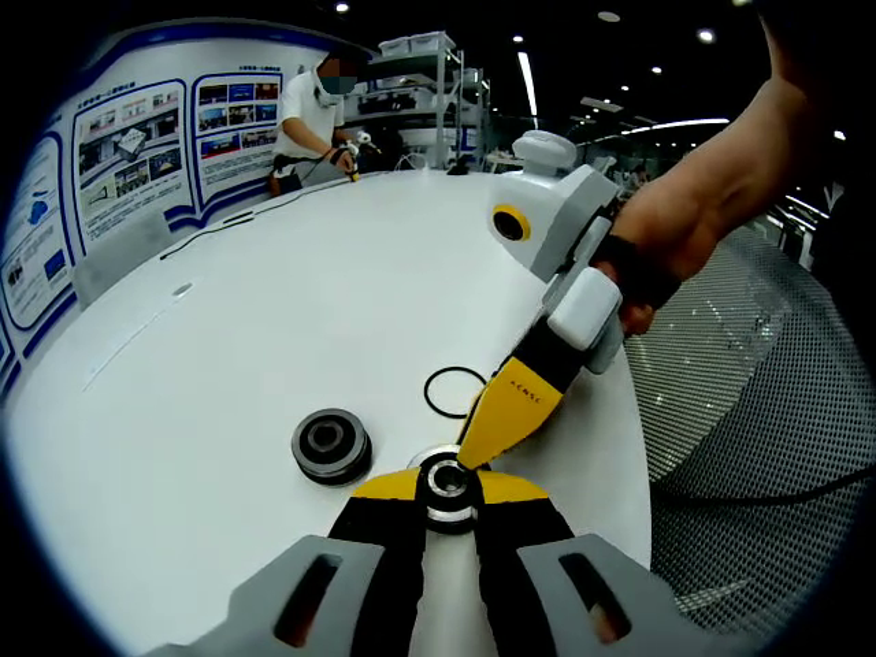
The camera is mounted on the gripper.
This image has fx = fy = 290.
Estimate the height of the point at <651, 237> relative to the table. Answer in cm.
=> Approx. 11.1cm
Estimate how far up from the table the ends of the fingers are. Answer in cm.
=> Approx. 2.5cm
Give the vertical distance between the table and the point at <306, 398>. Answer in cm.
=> Approx. 0.0cm
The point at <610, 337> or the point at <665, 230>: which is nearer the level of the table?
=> The point at <610, 337>
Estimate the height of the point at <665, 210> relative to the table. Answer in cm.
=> Approx. 12.9cm
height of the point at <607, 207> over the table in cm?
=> Approx. 12.0cm
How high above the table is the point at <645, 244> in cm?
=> Approx. 10.7cm
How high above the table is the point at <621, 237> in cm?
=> Approx. 10.8cm
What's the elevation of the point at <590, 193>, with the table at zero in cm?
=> Approx. 12.6cm
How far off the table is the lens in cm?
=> Approx. 14.2cm
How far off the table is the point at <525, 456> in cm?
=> Approx. 0.0cm
